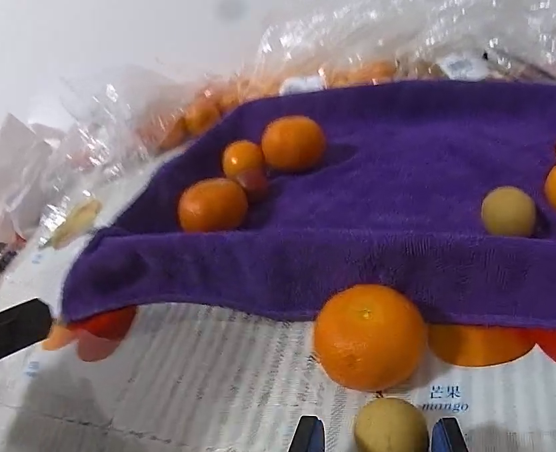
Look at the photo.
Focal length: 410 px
- Estimate the distance from the camera to point x=295, y=320. Answer in a sentence.
- The camera sees point x=295, y=320 at a depth of 18.1 centimeters.
- Point x=47, y=129 vs point x=134, y=231: is the first one nearer the camera?
- no
- how about point x=196, y=449, is it farther than 5.8 centimeters from the camera
- yes
- Please report the distance between the lens and point x=422, y=355. Answer in a sentence.
- The image puts point x=422, y=355 at a depth of 13.2 centimeters.
- Tell me how far into the scene point x=269, y=270 sits, measured from the camera. Answer in a sentence.
- In this image, the depth of point x=269, y=270 is roughly 17.6 centimeters.
- Guess how far point x=93, y=79 is from the lens. Answer in a sentence.
- In this image, the depth of point x=93, y=79 is roughly 42.3 centimeters.
- How far would I have to move to get from point x=269, y=270 to point x=47, y=129 in a straight line? Answer in a sentence.
- The distance separating point x=269, y=270 and point x=47, y=129 is roughly 71.9 centimeters.
